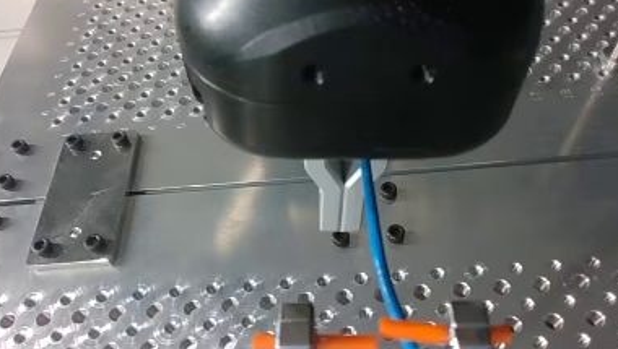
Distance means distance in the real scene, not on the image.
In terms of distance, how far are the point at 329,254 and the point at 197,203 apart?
88mm

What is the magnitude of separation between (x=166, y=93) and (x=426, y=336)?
1.055ft

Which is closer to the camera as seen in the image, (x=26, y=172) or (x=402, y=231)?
(x=402, y=231)

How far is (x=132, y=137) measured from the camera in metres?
0.335

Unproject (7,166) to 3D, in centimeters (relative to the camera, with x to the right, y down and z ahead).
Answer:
(-20.1, -0.5, 33.0)

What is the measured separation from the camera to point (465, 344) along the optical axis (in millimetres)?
76

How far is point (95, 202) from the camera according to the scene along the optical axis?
300mm

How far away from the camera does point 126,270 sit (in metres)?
0.275

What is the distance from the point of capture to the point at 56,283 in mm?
273

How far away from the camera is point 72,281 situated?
0.273 m

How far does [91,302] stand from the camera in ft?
0.865

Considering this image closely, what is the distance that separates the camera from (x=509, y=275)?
256mm

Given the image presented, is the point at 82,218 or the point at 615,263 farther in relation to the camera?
the point at 82,218

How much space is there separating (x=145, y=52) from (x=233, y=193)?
165 mm

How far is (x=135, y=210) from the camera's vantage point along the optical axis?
11.80 inches

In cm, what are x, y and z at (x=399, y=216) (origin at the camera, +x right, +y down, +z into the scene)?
(5.2, 2.4, 28.4)

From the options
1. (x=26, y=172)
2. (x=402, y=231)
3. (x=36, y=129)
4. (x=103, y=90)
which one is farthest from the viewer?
(x=103, y=90)

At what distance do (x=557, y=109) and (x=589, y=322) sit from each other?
0.146 m

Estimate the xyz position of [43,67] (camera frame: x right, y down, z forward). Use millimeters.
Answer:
(-209, -84, 392)

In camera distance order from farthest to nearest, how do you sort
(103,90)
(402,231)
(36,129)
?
(103,90) → (36,129) → (402,231)

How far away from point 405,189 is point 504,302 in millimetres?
84

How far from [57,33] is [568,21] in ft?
1.334

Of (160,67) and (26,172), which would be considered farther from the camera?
(160,67)
